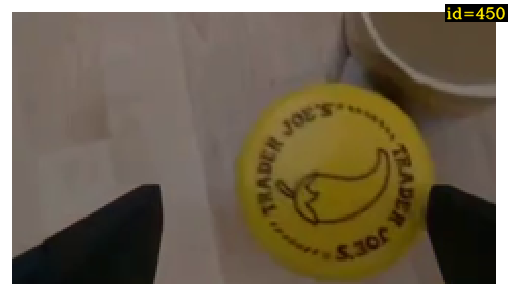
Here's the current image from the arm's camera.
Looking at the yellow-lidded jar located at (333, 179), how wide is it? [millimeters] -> Measured across, the yellow-lidded jar located at (333, 179) comes to 47 millimeters.
